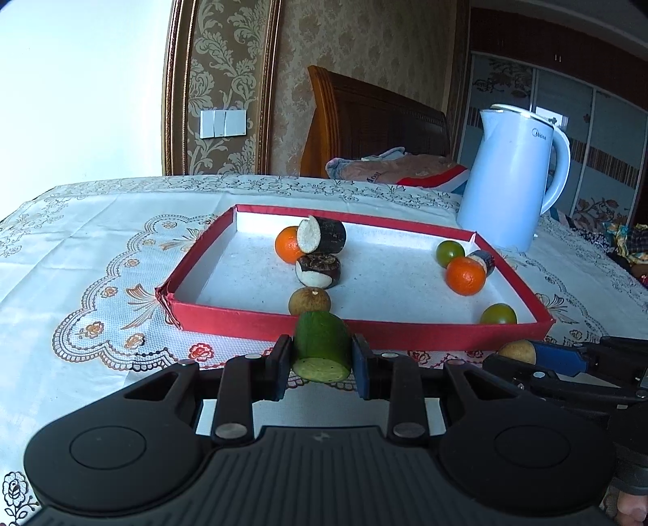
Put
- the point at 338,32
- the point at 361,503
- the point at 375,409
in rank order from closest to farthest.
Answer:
the point at 361,503 < the point at 375,409 < the point at 338,32

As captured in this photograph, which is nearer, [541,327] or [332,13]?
[541,327]

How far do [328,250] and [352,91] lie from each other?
1.276m

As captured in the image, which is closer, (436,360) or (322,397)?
(322,397)

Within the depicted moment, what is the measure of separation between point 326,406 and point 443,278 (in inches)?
8.17

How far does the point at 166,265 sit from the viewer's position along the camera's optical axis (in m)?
0.283

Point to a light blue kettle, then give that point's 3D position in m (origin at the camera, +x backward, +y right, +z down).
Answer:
[512,178], at (-0.391, 0.302, -0.142)

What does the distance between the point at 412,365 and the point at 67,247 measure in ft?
1.330

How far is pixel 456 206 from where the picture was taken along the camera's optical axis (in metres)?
0.606

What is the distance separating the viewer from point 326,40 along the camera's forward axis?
3.518ft

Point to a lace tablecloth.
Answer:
(81,263)

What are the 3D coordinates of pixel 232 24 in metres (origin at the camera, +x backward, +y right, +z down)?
(-0.696, -0.279, -0.775)

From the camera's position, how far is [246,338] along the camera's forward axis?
20.7 centimetres

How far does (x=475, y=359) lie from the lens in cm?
21.2

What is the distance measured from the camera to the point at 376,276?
0.305 meters

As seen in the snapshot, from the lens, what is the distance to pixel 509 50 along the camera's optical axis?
2.298 m

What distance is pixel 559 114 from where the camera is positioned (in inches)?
89.48

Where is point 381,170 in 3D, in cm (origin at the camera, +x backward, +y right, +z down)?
(-117.6, 24.9, -40.2)

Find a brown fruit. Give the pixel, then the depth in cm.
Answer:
[310, 300], 21.8 cm

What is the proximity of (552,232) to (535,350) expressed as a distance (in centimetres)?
61.2
